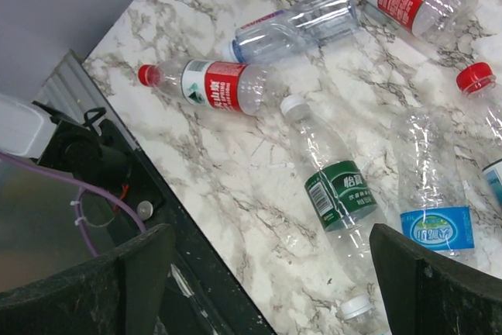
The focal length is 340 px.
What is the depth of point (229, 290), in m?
0.440
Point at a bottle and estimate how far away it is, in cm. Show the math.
Pixel: (347, 209)
Edge pixels: (310, 199), (361, 174)
Apparent size = sqrt((361 - 310)**2 + (199 - 174)**2) = 57 px
Actual size ~ 6.0 cm
Depth = focal length * actual size / apparent size = 340 * 6.0 / 57 = 35.8 cm
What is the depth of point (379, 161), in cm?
39.6
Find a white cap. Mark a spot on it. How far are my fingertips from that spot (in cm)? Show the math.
Where the fingertips would meet: pixel (269, 230), depth ~ 14.9 cm
White cap: pixel (354, 306), depth ~ 33.7 cm
Ahead = object depth - fingertip depth = 33.7 - 14.9 = 18.8 cm
Right of the fingertips ~ 7.6 cm
Down from the fingertips ~ 10.1 cm
Straight-line distance = sqrt(ahead**2 + right**2 + down**2) = sqrt(18.8**2 + 7.6**2 + 10.1**2) = 22.7 cm
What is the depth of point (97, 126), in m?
0.570
